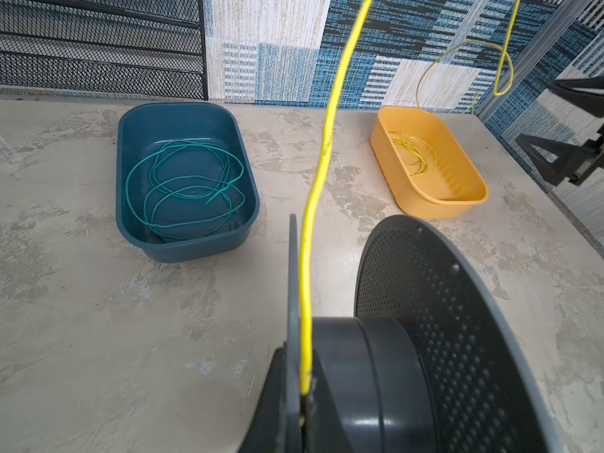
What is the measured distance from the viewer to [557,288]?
18.30 inches

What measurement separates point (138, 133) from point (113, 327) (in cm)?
26.6

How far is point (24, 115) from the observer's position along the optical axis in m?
0.403

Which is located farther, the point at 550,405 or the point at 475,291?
the point at 550,405

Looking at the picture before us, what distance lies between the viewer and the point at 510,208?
55.8 centimetres

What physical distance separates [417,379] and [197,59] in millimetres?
525

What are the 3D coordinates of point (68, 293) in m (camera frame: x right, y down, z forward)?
(-0.270, 0.072, 0.292)

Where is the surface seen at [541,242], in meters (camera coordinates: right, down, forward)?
(0.484, 0.029, 0.521)

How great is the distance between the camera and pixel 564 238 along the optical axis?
546 mm

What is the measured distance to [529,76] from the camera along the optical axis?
0.671 metres

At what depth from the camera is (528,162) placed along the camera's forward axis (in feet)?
2.289

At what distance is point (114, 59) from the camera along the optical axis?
0.424 metres

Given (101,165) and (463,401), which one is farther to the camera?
(101,165)

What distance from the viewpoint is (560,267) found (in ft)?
1.626

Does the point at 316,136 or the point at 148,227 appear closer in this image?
the point at 148,227

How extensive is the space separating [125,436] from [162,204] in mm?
254

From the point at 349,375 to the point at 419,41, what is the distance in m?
0.692

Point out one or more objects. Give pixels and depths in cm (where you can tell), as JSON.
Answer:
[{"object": "thin bright yellow cable", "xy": [317, 184]}, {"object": "dark teal plastic tub", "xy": [185, 251], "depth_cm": 30.0}, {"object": "yellow plastic tub", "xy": [433, 208], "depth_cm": 43.1}]
